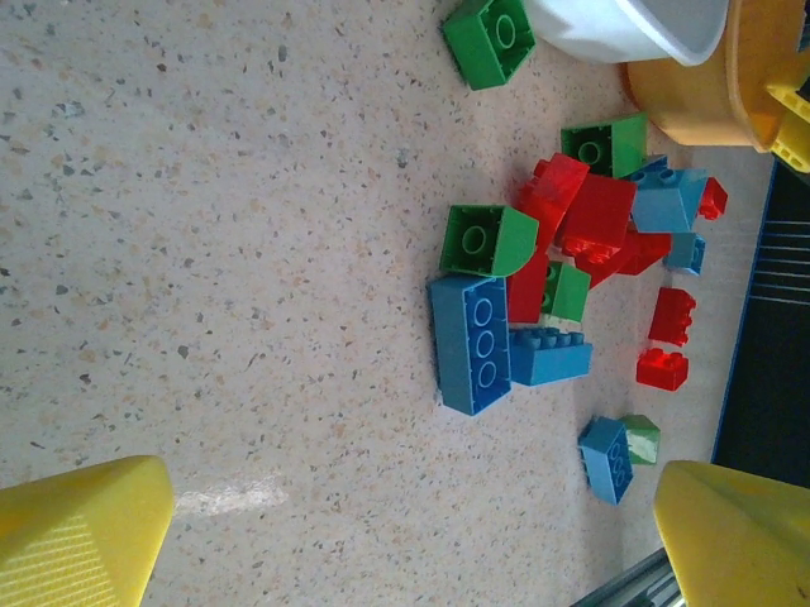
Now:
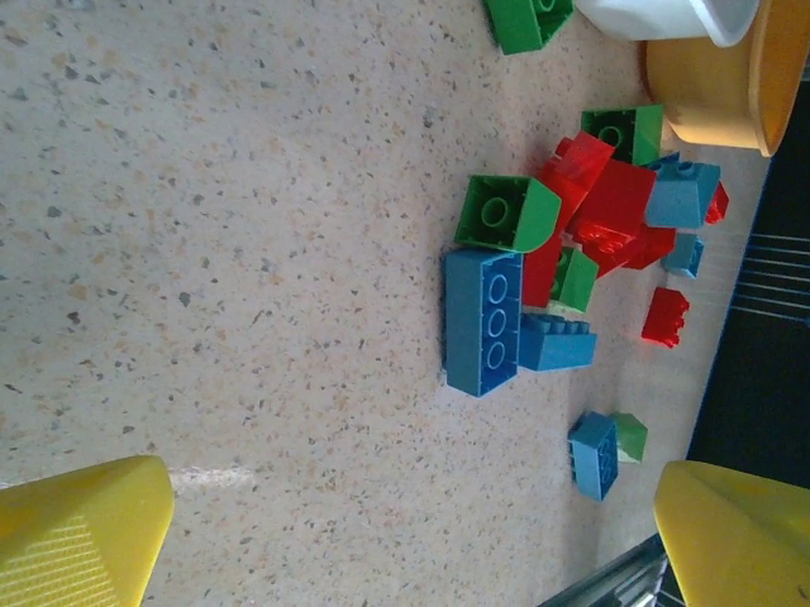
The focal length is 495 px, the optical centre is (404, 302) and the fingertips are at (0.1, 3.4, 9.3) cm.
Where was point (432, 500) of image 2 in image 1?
[439, 514]
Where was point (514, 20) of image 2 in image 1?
[477, 60]
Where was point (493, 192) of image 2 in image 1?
[472, 220]
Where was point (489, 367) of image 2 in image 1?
[481, 386]
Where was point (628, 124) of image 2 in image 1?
[605, 139]
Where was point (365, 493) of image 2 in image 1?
[370, 513]
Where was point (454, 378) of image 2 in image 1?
[449, 398]
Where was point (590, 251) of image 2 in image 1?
[580, 262]
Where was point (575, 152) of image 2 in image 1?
[550, 174]
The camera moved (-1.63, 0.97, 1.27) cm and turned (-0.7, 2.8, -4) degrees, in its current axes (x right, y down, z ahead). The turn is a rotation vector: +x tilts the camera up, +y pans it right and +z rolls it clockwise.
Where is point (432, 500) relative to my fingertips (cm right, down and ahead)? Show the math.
Match in image 1: (439, 514)
Lens distortion: small
Without the rotation = (439, 514) rotated by (0.7, -2.8, 4) degrees = (400, 508)
Disparity in x = 400 − 432 = -32 px
Pixels from centre = 400 − 404 = -4 px
Depth = (focal length × move right − pixels from centre × move ahead) / disparity = (495 × (-1.63) − (-4) × 1.27) / (-32) = (-806.85 − (-5.08)) / (-32) = -801.77 / (-32) = 25.1 cm
Right of the camera = (x − centre x) × depth / focal length = (432 − 404) × 25.1 / 495 = 1.4 cm
Down from the camera = (y − centre y) × depth / focal length = (500 − 302) × 25.1 / 495 = 10.0 cm
Offset = (right, down, depth) − fingertips = (1.4, 10.0, 25.1) − (0.1, 3.4, 9.3) = (1.3, 6.6, 15.8) cm
Between the fingers? no
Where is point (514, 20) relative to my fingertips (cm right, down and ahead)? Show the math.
Match in image 1: (477, 60)
Lens distortion: small
Without the rotation = (477, 60) rotated by (0.7, -2.8, 4) degrees = (470, 59)
Disparity in x = 470 − 514 = -44 px
Pixels from centre = 470 − 404 = 66 px
Depth = (focal length × move right − pixels from centre × move ahead) / disparity = (495 × (-1.63) − 66 × 1.27) / (-44) = (-806.85 − 83.82) / (-44) = -890.67 / (-44) = 20.2 cm
Right of the camera ≈ 4.5 cm
Down from the camera ≈ -11.7 cm
Offset = (right, down, depth) − fingertips = (4.5, -11.7, 20.2) − (0.1, 3.4, 9.3) = (4.4, -15.1, 10.9) cm
Between the fingers? no
